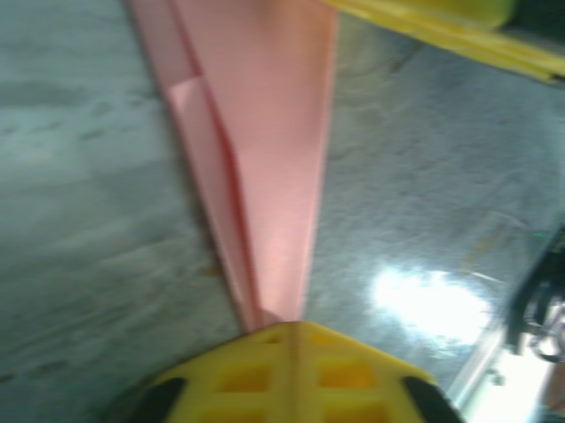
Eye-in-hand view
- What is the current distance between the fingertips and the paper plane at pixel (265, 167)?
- ~1.9 in
